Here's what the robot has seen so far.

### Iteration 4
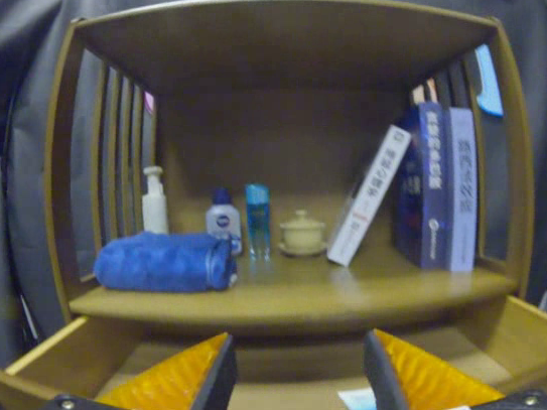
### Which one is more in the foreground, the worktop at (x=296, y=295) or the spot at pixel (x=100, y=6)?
The worktop at (x=296, y=295).

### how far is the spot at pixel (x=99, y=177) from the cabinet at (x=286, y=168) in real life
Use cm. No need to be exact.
36 cm.

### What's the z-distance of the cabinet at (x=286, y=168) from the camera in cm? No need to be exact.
64 cm.


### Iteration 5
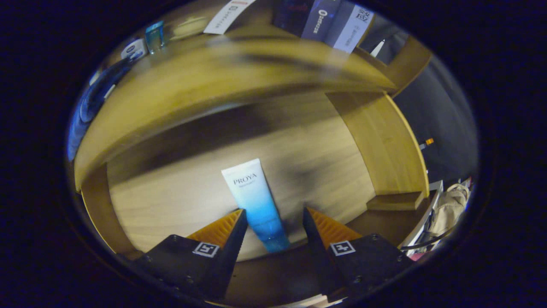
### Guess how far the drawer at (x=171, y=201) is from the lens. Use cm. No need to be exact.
15 cm.

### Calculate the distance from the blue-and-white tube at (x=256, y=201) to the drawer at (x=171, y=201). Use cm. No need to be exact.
13 cm.

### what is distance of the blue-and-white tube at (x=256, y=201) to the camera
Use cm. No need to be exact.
16 cm.

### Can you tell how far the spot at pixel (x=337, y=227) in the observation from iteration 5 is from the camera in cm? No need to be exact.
10 cm.


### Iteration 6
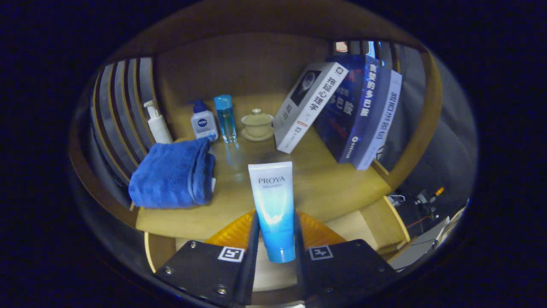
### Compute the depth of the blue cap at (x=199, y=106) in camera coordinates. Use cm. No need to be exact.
27 cm.

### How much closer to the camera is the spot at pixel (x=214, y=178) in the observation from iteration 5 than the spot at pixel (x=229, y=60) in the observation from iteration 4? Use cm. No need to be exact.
32 cm.


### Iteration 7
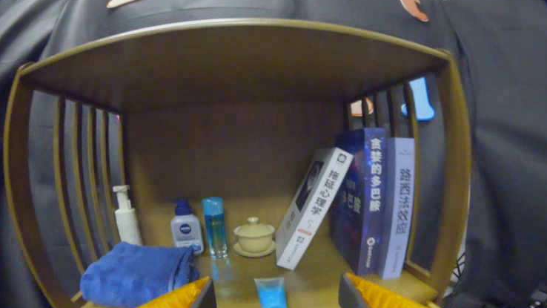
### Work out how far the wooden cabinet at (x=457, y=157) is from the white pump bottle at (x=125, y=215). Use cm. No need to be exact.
56 cm.

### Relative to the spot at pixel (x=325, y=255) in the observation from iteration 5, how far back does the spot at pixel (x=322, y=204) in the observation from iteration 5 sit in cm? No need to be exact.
12 cm.


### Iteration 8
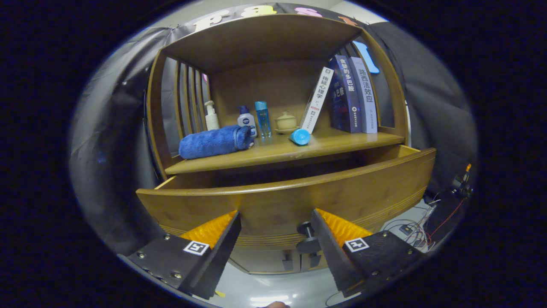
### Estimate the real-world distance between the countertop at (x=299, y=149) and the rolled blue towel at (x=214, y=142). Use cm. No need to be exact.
17 cm.

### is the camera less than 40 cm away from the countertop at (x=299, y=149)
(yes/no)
Yes.

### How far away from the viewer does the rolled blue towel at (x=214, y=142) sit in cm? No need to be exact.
27 cm.

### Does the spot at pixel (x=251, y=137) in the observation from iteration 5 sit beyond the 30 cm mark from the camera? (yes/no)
No.

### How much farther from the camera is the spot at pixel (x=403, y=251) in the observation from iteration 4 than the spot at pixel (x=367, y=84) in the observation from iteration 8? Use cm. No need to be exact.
27 cm.


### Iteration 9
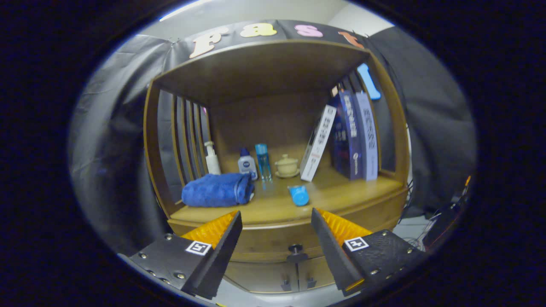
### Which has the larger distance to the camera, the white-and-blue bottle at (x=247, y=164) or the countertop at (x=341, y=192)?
The white-and-blue bottle.

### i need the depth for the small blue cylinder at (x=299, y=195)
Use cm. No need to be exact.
25 cm.

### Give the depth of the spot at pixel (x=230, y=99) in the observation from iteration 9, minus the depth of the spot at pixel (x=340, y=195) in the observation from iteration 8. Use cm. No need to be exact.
34 cm.

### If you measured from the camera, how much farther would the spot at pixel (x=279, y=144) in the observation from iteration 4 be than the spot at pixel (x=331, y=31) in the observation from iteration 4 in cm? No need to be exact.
26 cm.

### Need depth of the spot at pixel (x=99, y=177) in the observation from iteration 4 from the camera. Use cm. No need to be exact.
40 cm.

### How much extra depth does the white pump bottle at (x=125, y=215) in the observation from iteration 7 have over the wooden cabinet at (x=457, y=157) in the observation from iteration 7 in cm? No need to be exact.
14 cm.

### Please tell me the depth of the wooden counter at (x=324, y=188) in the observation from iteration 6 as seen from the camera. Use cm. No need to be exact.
24 cm.

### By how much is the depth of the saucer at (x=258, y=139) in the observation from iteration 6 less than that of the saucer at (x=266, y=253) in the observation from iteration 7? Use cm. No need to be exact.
10 cm.

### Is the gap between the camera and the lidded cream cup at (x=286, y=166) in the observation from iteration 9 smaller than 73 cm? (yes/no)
Yes.

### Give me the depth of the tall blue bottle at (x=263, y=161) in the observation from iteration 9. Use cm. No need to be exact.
46 cm.

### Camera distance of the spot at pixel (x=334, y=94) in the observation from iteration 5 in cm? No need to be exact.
20 cm.

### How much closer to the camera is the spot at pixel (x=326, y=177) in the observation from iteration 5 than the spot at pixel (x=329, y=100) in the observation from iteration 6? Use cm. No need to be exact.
10 cm.

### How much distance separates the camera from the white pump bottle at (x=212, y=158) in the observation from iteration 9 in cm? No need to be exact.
44 cm.

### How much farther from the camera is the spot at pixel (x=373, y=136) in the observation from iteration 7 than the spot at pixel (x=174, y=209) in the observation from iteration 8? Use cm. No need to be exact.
19 cm.

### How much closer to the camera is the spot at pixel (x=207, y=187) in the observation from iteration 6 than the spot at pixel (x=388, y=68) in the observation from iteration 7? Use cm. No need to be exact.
12 cm.

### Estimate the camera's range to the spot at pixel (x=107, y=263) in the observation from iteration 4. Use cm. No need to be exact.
36 cm.

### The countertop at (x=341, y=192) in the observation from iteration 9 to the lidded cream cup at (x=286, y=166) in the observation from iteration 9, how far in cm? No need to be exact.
21 cm.

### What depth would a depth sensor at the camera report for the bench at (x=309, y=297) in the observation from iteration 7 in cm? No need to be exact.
28 cm.

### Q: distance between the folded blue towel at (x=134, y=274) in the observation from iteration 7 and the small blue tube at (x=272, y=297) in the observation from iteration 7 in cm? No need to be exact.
19 cm.

